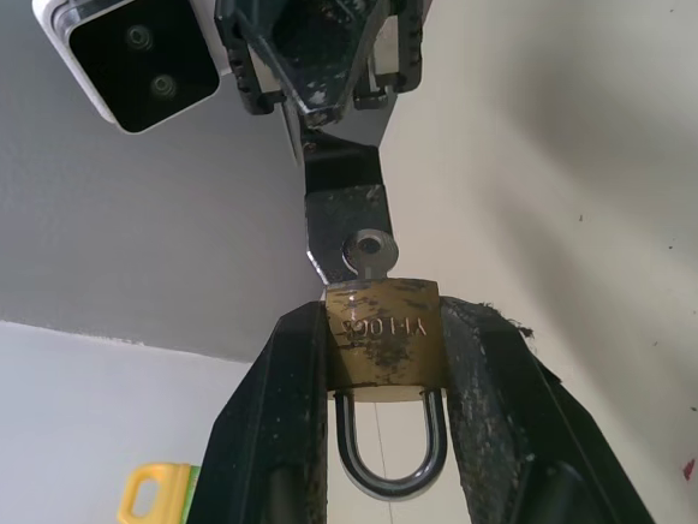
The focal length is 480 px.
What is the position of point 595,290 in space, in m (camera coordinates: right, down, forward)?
(0.106, 0.012, 0.203)

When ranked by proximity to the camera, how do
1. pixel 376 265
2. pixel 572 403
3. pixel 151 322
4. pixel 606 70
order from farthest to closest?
1. pixel 151 322
2. pixel 606 70
3. pixel 376 265
4. pixel 572 403

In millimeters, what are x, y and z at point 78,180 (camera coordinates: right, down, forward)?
(-346, -104, 597)

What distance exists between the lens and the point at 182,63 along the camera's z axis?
6.19 inches

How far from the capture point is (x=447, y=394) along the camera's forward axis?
9.1 centimetres

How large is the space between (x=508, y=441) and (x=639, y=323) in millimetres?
145

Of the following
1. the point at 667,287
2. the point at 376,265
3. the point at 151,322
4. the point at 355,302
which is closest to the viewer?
the point at 355,302

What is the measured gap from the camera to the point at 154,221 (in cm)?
64.8

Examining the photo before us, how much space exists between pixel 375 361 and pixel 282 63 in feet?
0.195

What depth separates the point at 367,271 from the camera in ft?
0.389

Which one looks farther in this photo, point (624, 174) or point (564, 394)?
point (624, 174)

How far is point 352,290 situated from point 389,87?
0.259ft

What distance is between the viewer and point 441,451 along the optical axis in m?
0.089

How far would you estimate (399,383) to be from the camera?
8.7 cm

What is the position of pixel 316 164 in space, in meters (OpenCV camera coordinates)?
(-0.010, -0.031, 0.153)

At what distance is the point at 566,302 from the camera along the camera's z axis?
0.220m

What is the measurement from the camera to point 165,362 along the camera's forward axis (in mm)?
793

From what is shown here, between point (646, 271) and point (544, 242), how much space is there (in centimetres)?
6.6

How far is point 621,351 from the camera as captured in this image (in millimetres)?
183

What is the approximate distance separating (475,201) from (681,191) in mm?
153

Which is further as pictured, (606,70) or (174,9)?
(606,70)

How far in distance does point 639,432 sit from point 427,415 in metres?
0.122
